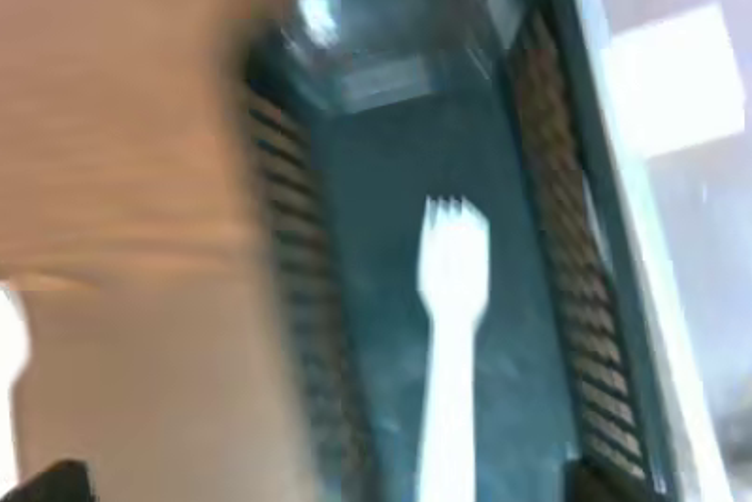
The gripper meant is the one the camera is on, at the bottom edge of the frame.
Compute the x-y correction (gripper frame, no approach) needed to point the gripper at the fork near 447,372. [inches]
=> right: 2.0, down: 4.2
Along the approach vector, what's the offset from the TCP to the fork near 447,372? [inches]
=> 7.0
